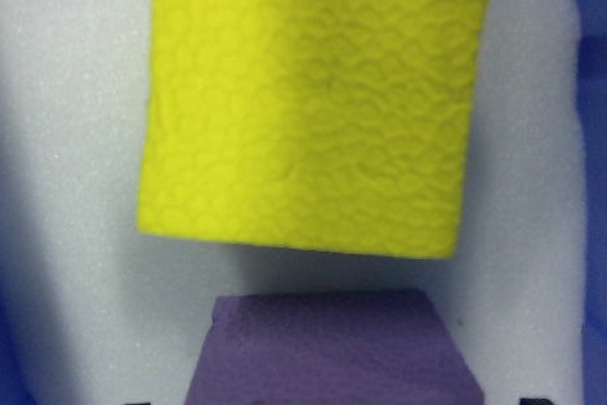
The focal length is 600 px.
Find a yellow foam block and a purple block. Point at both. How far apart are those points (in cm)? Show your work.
Yellow foam block: pixel (316, 22), depth ≈ 10.2 cm
Purple block: pixel (330, 400), depth ≈ 12.1 cm
Offset in the image plane ≈ 7.1 cm
Depth offset = 12.1 − 10.2 = 1.9 cm
Distance = √(offset in the image plane² + depth offset²) = √(7.1² + 1.9²) = 7.3 cm
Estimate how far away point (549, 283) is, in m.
0.17
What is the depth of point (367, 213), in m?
0.11
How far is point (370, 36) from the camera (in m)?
0.10
